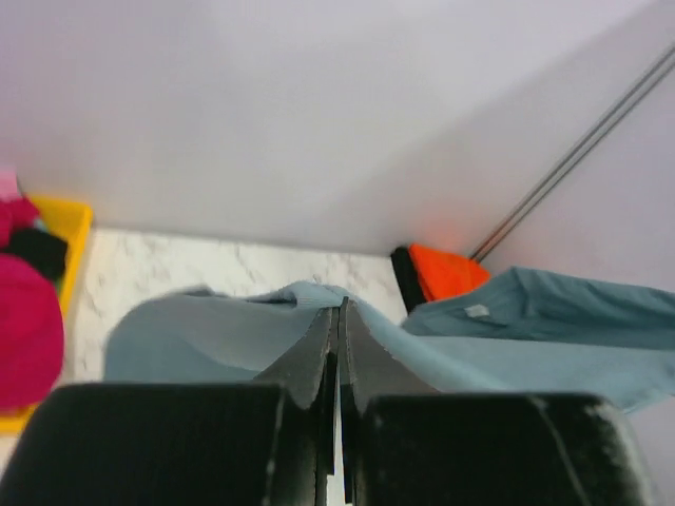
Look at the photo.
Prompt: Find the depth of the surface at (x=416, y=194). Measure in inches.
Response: About 36.1 in

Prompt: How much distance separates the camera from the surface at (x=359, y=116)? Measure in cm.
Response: About 71.6 cm

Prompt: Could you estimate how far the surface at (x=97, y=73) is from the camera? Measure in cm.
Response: About 54.9 cm

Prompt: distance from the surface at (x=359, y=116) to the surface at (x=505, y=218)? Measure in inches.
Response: About 22.0 in

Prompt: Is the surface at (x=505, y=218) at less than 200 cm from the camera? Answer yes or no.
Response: Yes

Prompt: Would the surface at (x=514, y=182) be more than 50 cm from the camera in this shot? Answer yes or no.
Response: Yes

